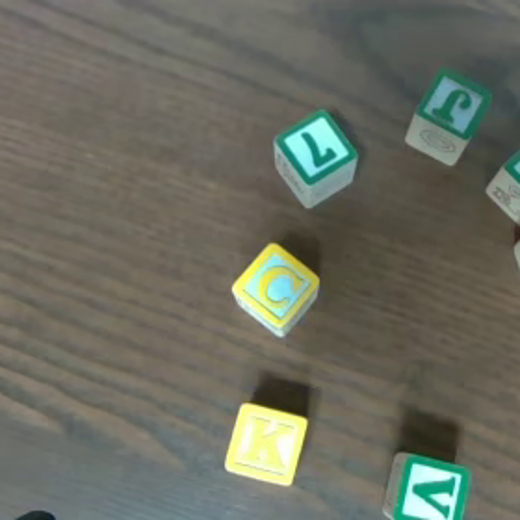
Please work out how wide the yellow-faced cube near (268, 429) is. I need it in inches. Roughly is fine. Maybe 1 in.
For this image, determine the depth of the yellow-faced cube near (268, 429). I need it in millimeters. 263 mm.
